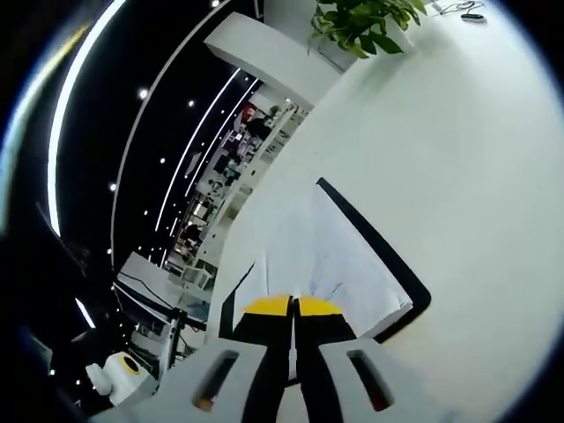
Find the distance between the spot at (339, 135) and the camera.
16.4 inches
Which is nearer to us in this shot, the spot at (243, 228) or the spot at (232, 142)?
the spot at (243, 228)
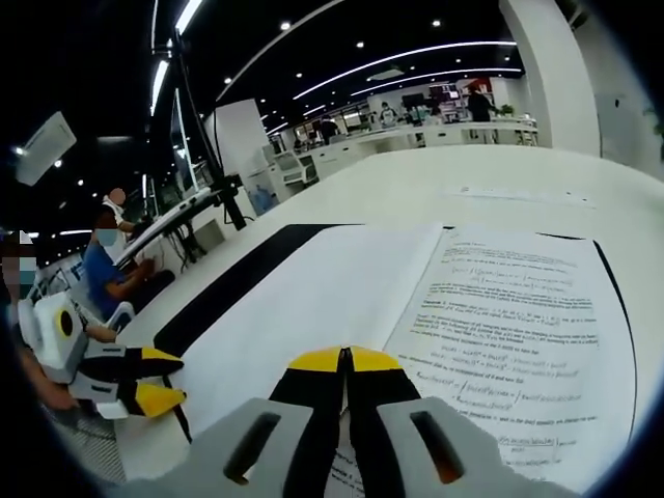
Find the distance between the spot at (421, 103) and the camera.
164.4 inches
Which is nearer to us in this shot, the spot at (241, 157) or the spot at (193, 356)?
the spot at (193, 356)
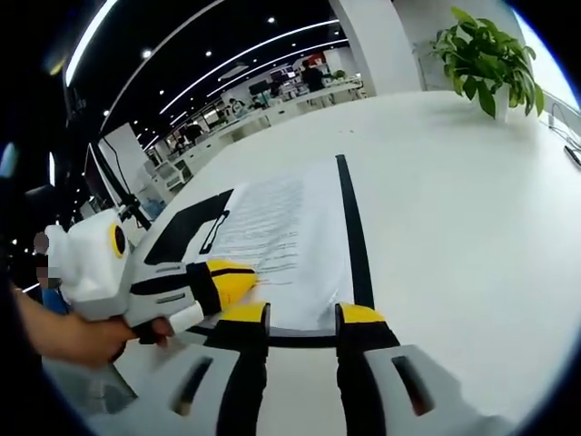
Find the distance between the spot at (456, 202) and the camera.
6.4 inches
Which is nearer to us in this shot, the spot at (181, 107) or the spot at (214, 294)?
the spot at (214, 294)
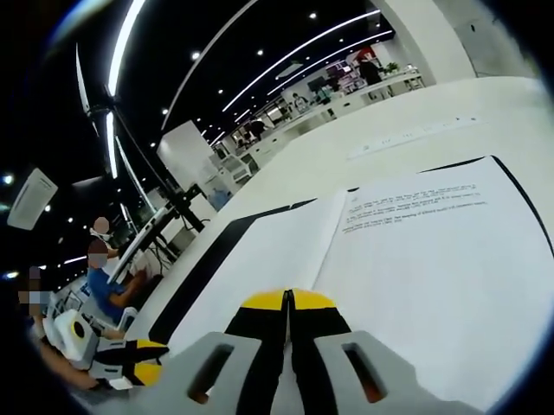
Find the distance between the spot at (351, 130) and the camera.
18.3 inches
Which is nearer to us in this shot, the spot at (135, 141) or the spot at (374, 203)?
the spot at (374, 203)
